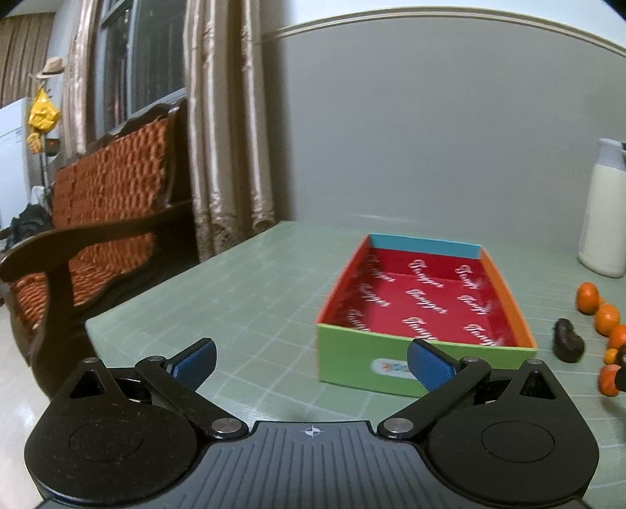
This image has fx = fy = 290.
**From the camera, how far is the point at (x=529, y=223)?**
533 mm

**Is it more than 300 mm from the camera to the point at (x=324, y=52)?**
yes

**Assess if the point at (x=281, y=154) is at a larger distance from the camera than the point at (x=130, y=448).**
yes

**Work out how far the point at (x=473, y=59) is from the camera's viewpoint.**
459 mm

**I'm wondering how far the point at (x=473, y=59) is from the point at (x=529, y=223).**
399 mm

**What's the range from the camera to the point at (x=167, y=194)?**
788 mm

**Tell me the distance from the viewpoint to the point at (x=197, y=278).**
443 mm

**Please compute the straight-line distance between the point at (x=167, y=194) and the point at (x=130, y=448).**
885 mm

